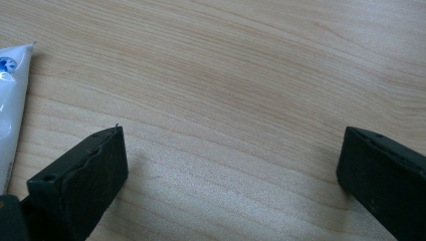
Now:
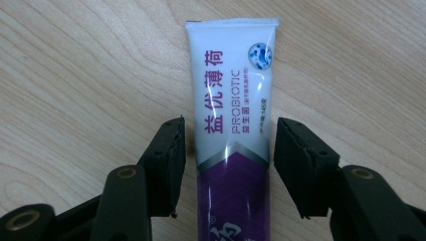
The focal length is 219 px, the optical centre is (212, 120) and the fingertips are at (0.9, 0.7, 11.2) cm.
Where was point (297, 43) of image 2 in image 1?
[66, 60]
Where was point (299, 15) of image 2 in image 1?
[69, 41]
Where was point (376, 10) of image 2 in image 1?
[136, 26]
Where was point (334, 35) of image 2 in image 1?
[100, 48]
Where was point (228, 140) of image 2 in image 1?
out of view
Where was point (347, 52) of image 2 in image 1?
[112, 57]
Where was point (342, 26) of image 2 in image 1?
[107, 41]
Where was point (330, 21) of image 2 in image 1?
[96, 40]
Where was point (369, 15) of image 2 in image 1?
[130, 30]
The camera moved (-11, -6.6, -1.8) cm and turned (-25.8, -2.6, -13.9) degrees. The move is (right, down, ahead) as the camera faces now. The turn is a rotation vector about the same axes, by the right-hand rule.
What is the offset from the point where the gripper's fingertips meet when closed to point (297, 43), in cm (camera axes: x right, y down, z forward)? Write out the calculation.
Match in image 1: (66, 60)
Lens distortion: small
Without the rotation = (66, 60) rotated by (25.8, 2.6, 13.9) degrees = (74, -114)
Disparity in x = 74 − 297 = -223 px
Pixels from centre = 74 − 212 = -138 px
Depth = (focal length × move right − pixels from centre × move ahead) ÷ disparity = (219 × (-11) − (-138) × (-1.8)) ÷ (-223) = (-2409 − 248.4) ÷ (-223) = -2657.4 ÷ (-223) = 11.9 cm
Right of the camera = (x − centre x) × depth ÷ focal length = (297 − 212) × 11.9 ÷ 219 = 4.6 cm
Down from the camera = (y − centre y) × depth ÷ focal length = (43 − 120) × 11.9 ÷ 219 = -4.2 cm
From the fingertips = (right, down, depth) − fingertips = (4.6, -4.2, 11.9) − (0.9, 0.7, 11.2) = (3.7, -4.9, 0.7) cm
Would the fingertips close on that exact spot? no
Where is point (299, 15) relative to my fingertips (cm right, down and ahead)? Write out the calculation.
Match in image 1: (69, 41)
Lens distortion: small
Without the rotation = (69, 41) rotated by (25.8, 2.6, 13.9) degrees = (76, -147)
Disparity in x = 76 − 299 = -223 px
Pixels from centre = 76 − 212 = -136 px
Depth = (focal length × move right − pixels from centre × move ahead) ÷ disparity = (219 × (-11) − (-136) × (-1.8)) ÷ (-223) = (-2409 − 244.8) ÷ (-223) = -2653.8 ÷ (-223) = 11.9 cm
Right of the camera = (x − centre x) × depth ÷ focal length = (299 − 212) × 11.9 ÷ 219 = 4.7 cm
Down from the camera = (y − centre y) × depth ÷ focal length = (15 − 120) × 11.9 ÷ 219 = -5.7 cm
From the fingertips = (right, down, depth) − fingertips = (4.7, -5.7, 11.9) − (0.9, 0.7, 11.2) = (3.8, -6.4, 0.7) cm
Would the fingertips close on that exact spot? no
